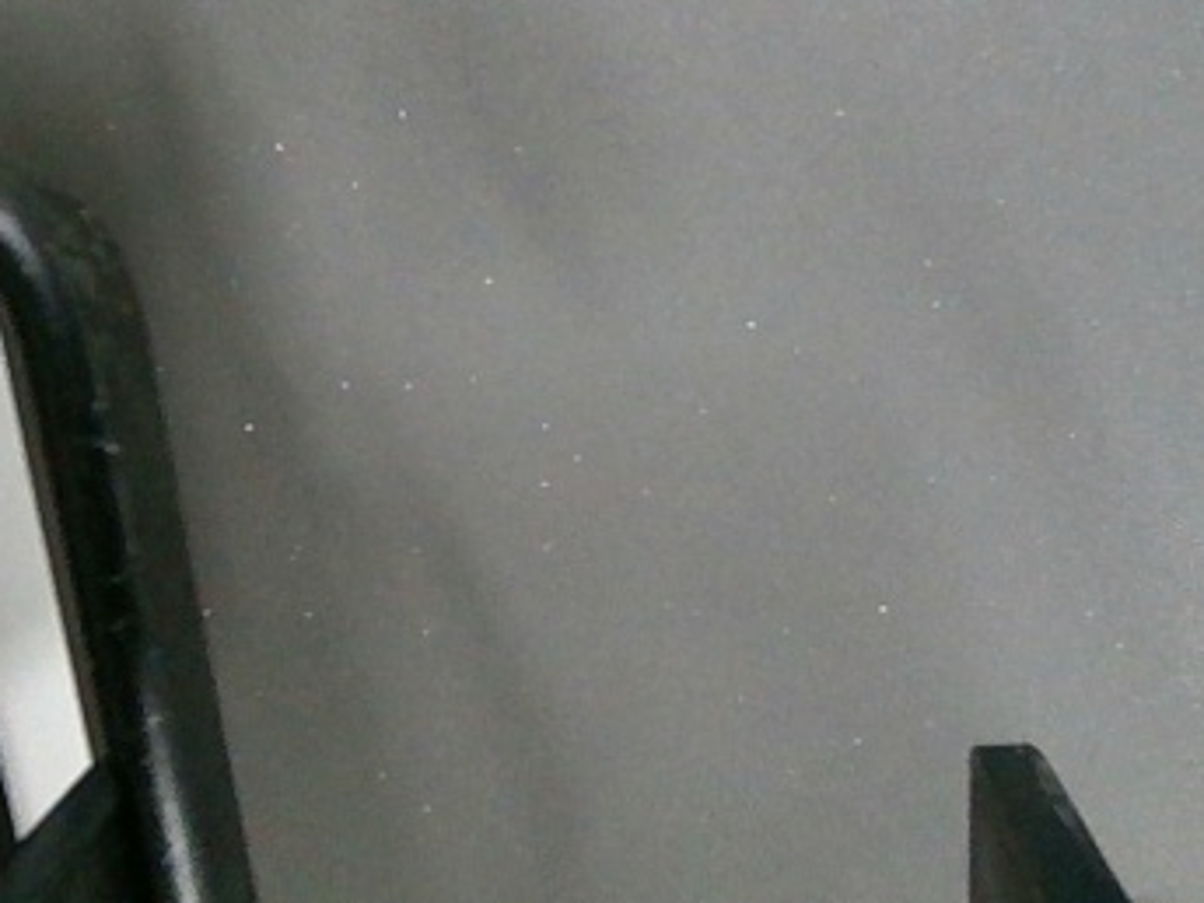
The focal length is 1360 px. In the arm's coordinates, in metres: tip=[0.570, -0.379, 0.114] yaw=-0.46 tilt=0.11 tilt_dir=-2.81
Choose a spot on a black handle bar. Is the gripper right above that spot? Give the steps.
Black handle bar: at (113, 526)
Spot straight below the gripper: (663, 520)
Gap right in the image: about -0.036 m
Gap up in the image: about 0.051 m
Image right, in the arm's axes = (cos(yaw), sin(yaw)) = (cos(-0.46), sin(-0.46)) = (0.896, -0.444)
Image up, in the arm's axes = (-sin(yaw), cos(yaw)) = (0.444, 0.896)
Move = gap right * image right + gap up * image up = -0.036 * (0.896, -0.444) + 0.051 * (0.444, 0.896) = (-0.010, 0.062) m
Goal = tip + move = (0.570, -0.379) + (-0.010, 0.062) = (0.560, -0.317) m
Distance to move = sqrt((-0.010)^2 + 0.062^2) = 0.063 m
Lined up (within 0.02 m)? 0.063 >= 0.02, so no
